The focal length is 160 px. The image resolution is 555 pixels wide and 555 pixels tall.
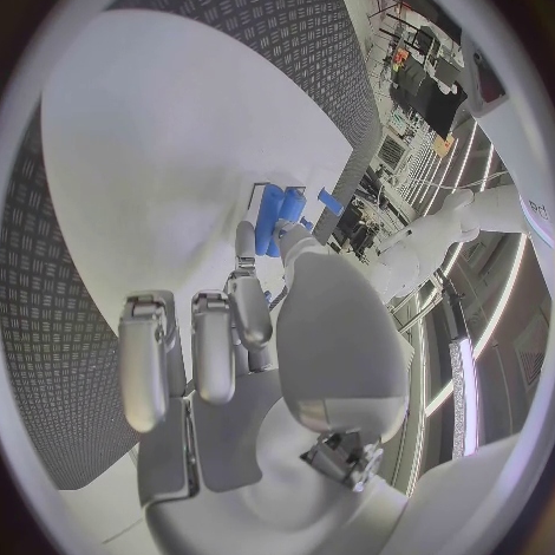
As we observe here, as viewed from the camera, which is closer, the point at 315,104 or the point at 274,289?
the point at 315,104

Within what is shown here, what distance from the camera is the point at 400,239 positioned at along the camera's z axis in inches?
11.46

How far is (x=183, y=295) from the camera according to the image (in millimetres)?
130

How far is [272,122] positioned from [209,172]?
55mm

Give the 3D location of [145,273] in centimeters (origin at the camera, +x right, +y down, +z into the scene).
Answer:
(-8.7, -0.2, 8.4)

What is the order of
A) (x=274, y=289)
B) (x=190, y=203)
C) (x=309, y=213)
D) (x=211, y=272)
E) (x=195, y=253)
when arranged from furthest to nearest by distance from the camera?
(x=274, y=289) > (x=309, y=213) > (x=211, y=272) > (x=195, y=253) > (x=190, y=203)

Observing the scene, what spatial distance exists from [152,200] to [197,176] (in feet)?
0.09

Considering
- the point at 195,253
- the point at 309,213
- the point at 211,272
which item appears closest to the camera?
the point at 195,253

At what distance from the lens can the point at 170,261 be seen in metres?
0.10

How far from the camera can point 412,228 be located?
0.923 feet

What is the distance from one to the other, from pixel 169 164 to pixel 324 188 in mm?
228

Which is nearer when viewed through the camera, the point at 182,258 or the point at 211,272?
the point at 182,258

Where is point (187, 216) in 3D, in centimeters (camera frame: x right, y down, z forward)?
(-5.7, -3.1, 8.8)

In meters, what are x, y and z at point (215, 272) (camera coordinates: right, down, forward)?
(-0.061, -0.004, 0.149)

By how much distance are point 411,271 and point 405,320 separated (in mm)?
2666

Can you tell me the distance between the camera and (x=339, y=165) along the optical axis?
25.3 centimetres

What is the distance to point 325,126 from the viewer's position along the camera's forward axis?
0.15 m

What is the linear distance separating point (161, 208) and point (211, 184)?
34 millimetres

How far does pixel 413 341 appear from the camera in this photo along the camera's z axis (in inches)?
76.42

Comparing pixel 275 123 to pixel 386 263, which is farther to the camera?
pixel 386 263

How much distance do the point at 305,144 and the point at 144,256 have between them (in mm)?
160

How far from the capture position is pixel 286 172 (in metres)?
0.15

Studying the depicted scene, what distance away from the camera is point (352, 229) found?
1.92m
